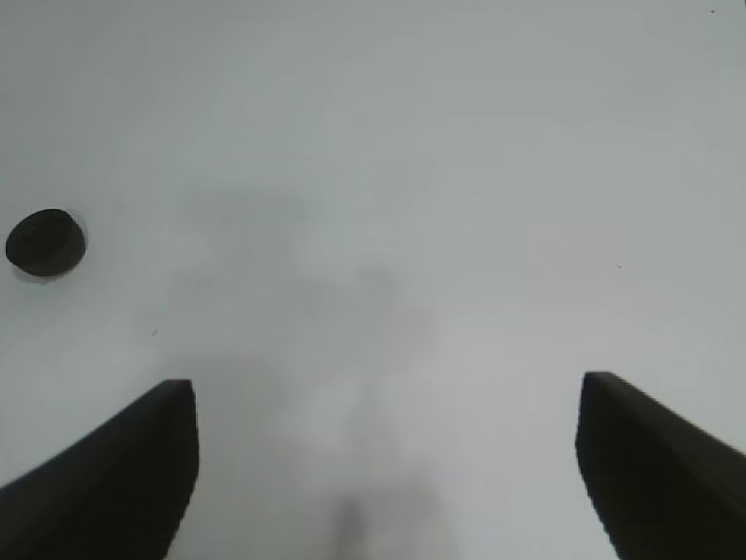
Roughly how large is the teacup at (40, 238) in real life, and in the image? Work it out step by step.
Actual size ≈ 4.6 cm
Edge pixels: (22, 220), (71, 270)
Apparent size = √((71 − 22)² + (270 − 220)²) = 70 px
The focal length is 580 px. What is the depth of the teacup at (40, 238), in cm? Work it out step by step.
Depth = focal length × actual size ÷ apparent size = 580 × 4.6 ÷ 70 = 38.1 cm
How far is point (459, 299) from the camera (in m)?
0.38
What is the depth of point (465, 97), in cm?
46.3
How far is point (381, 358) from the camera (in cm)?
35.7
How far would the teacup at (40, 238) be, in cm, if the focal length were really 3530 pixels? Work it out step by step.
Depth = focal length × actual size ÷ apparent size = 3530 × 4.6 ÷ 70 = 232.0 cm
